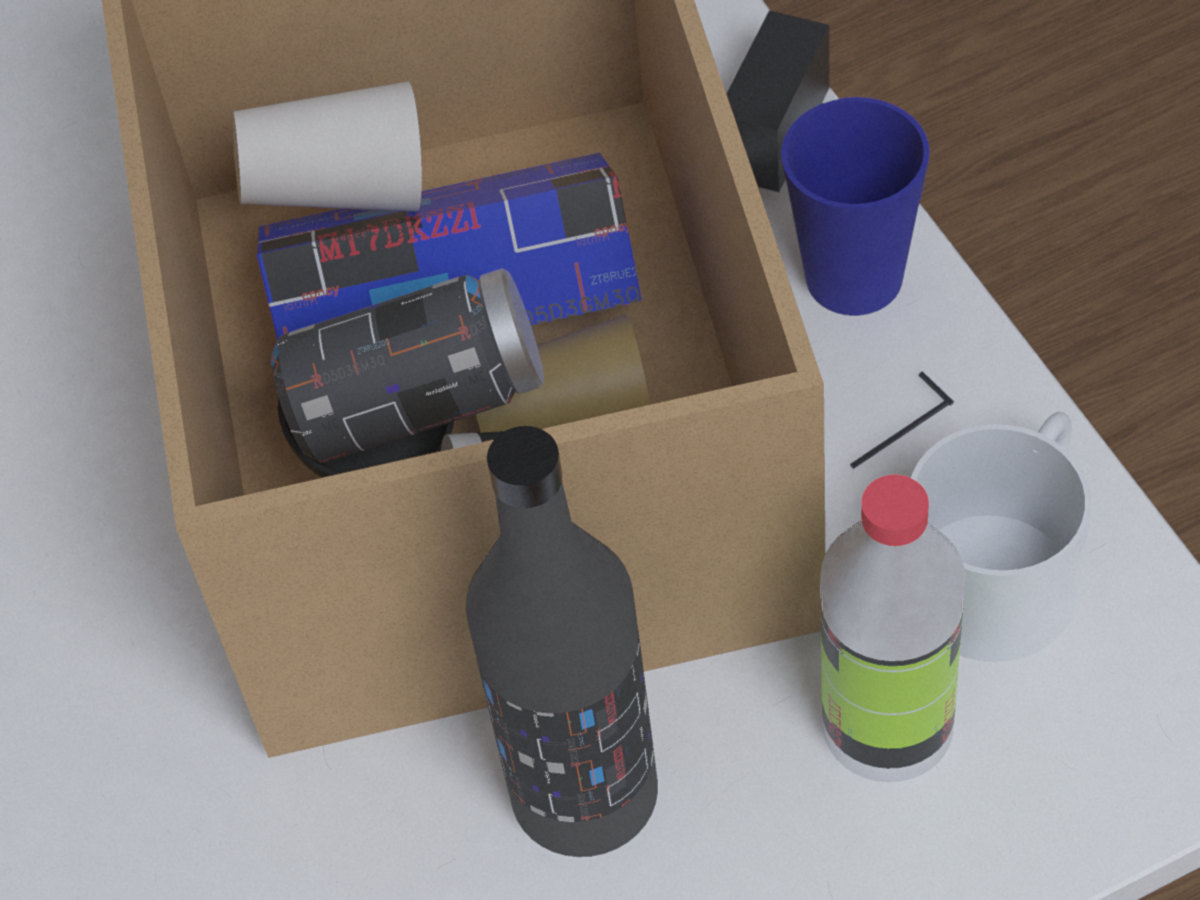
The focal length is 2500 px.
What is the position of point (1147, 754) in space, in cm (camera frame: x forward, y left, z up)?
(126.2, -27.7, -15.4)

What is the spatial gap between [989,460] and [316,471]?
1.146ft

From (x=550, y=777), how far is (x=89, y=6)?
0.700 m

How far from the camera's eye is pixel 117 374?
1.453 m

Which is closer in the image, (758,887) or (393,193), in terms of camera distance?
(758,887)

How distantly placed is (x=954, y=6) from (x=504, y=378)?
5.334 feet

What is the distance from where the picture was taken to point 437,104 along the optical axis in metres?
1.500

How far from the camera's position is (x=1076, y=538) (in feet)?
4.061

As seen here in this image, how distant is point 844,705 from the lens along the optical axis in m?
1.218

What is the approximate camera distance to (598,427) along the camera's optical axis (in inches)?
44.63

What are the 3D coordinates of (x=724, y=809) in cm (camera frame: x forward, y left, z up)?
(126.3, -6.3, -18.2)

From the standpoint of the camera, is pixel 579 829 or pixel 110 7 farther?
pixel 110 7

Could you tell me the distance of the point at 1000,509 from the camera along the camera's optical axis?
1339 millimetres

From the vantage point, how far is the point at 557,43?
1480mm

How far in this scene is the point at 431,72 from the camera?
58.16 inches

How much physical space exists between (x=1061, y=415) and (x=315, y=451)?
1.266 ft

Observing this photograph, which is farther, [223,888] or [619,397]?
[619,397]
